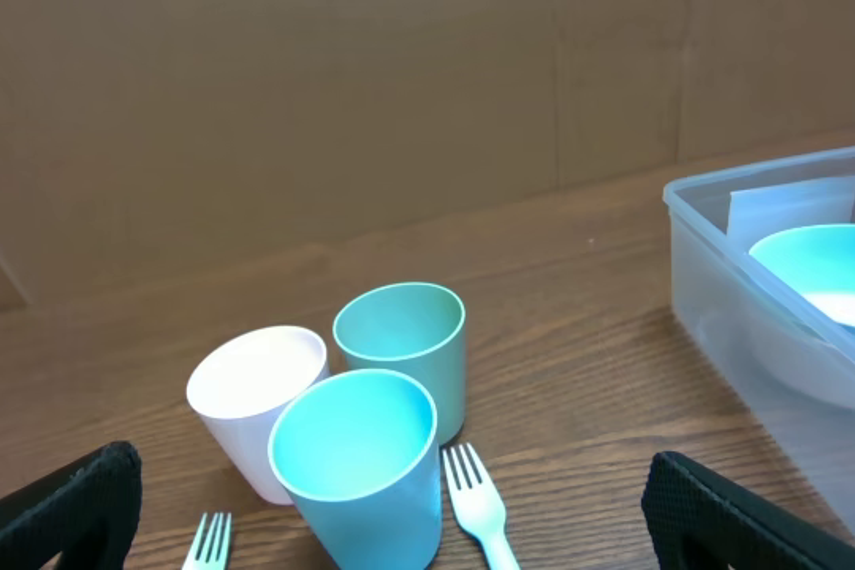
### Would the teal bowl at (x=836, y=260) sit on the left once the photo is rotated through 180 degrees?
[1] no [2] yes
2

### Suppose the image is cut in two down the middle and only the right piece is saved. Is the part of the teal bowl at (x=836, y=260) in the saved piece?
[1] yes [2] no
1

